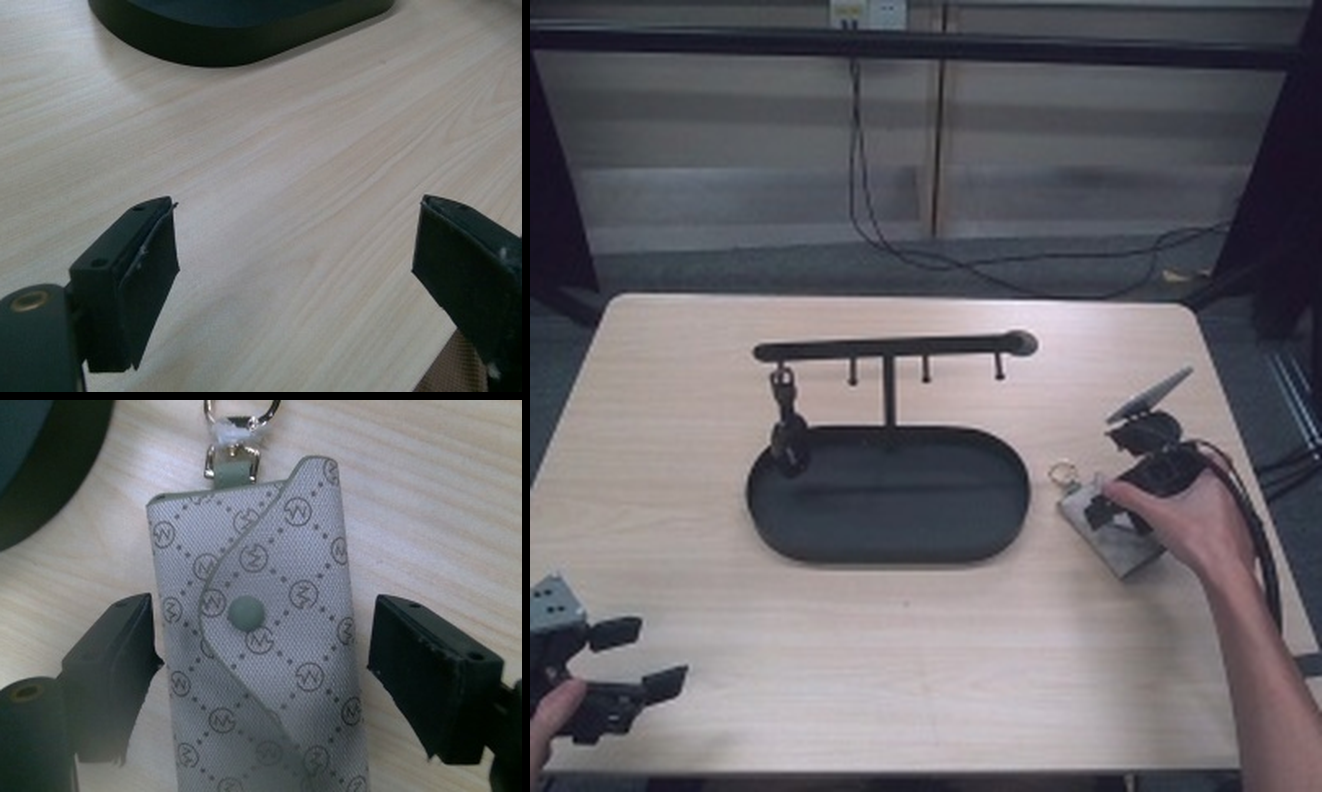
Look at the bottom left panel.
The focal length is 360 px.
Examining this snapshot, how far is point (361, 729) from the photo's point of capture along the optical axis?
109 millimetres

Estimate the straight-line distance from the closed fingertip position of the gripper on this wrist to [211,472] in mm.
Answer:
55

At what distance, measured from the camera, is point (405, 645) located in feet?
0.28

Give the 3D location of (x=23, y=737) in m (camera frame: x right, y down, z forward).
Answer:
(-0.036, 0.022, 0.051)

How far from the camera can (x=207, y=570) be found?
0.349ft

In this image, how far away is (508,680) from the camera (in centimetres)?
12.8

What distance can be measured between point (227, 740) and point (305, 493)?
0.258ft

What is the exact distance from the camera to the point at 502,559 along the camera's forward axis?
0.13m

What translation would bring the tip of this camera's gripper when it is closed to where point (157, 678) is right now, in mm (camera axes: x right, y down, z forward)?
(-39, 23, 19)

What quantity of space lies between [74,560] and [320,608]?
9.4 centimetres

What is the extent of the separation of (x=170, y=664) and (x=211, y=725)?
0.077ft

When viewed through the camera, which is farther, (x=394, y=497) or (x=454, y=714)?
(x=394, y=497)

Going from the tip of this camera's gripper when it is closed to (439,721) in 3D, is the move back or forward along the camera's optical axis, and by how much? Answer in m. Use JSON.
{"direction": "back", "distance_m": 0.039}

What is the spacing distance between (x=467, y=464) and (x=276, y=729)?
0.11 meters

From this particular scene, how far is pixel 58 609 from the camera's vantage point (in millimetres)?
132

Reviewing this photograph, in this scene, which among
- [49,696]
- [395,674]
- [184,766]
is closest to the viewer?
[49,696]

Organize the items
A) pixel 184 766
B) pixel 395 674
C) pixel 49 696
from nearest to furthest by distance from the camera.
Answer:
pixel 49 696 → pixel 395 674 → pixel 184 766

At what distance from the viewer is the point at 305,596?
10.3cm

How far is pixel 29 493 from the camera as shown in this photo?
0.11 m

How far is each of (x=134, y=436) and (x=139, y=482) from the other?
0.02 meters

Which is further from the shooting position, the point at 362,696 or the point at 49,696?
the point at 362,696

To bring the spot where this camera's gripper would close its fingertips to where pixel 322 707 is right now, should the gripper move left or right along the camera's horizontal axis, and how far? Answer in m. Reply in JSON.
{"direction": "right", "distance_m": 0.018}

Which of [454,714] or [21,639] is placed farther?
[21,639]

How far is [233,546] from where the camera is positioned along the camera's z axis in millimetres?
101

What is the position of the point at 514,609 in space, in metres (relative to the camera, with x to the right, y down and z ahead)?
(0.086, 0.005, 0.127)

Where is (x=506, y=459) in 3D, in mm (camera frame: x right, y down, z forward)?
(82, -46, 125)

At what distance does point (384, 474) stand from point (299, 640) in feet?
0.22
